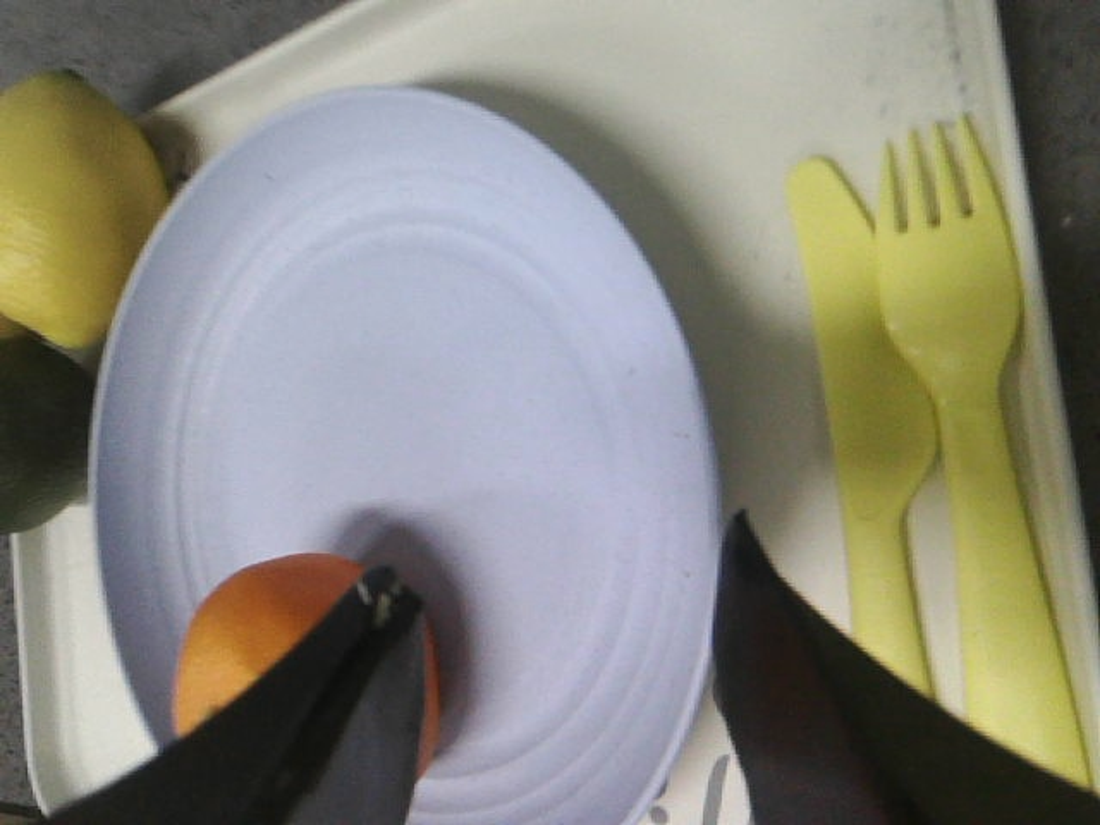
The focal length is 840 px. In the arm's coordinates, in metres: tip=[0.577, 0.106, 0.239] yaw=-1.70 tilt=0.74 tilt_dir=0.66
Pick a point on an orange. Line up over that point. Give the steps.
Orange: pixel (258, 614)
Spot straight below the gripper: (792, 571)
Gap right in the picture ≈ -0.112 m
Gap up in the picture ≈ -0.007 m
Picture right, in the arm's axes = (cos(yaw), sin(yaw)) = (cos(-1.70), sin(-1.70)) = (-0.129, -0.992)
Picture up, in the arm's axes = (-sin(yaw), cos(yaw)) = (0.992, -0.129)
Move = gap right × picture right + gap up × picture up = -0.112 × (-0.129, -0.992) + (-0.007) × (0.992, -0.129) = (0.008, 0.112) m
New position = tip + move = (0.577, 0.106) + (0.008, 0.112) = (0.585, 0.218) m
Distance to move = √(0.008² + 0.112²) = 0.112 m
Lined up to begin with (within 0.02 m)? 0.112 ≥ 0.02, so no
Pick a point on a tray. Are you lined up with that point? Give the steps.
Tray: pixel (684, 107)
Spot straight below the gripper: (792, 571)
Gap right in the picture ≈ -0.016 m
Gap up in the picture ≈ 0.113 m
Picture right, in the arm's axes = (cos(yaw), sin(yaw)) = (cos(-1.70), sin(-1.70)) = (-0.129, -0.992)
Picture up, in the arm's axes = (-sin(yaw), cos(yaw)) = (0.992, -0.129)
Move = gap right × picture right + gap up × picture up = -0.016 × (-0.129, -0.992) + 0.113 × (0.992, -0.129) = (0.114, 0.001) m
New position = tip + move = (0.577, 0.106) + (0.114, 0.001) = (0.691, 0.107) m
Distance to move = √(0.114² + 0.001²) = 0.114 m
Lined up (within 0.02 m)? 0.114 ≥ 0.02, so no
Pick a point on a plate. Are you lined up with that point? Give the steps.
Plate: pixel (387, 322)
Spot straight below the gripper: (792, 571)
Gap right in the picture ≈ -0.115 m
Gap up in the picture ≈ 0.073 m
Picture right, in the arm's axes = (cos(yaw), sin(yaw)) = (cos(-1.70), sin(-1.70)) = (-0.129, -0.992)
Picture up, in the arm's axes = (-sin(yaw), cos(yaw)) = (0.992, -0.129)
Move = gap right × picture right + gap up × picture up = -0.115 × (-0.129, -0.992) + 0.073 × (0.992, -0.129) = (0.087, 0.105) m
New position = tip + move = (0.577, 0.106) + (0.087, 0.105) = (0.664, 0.211) m
Distance to move = √(0.087² + 0.105²) = 0.136 m
Lined up (within 0.02 m)? 0.136 ≥ 0.02, so no
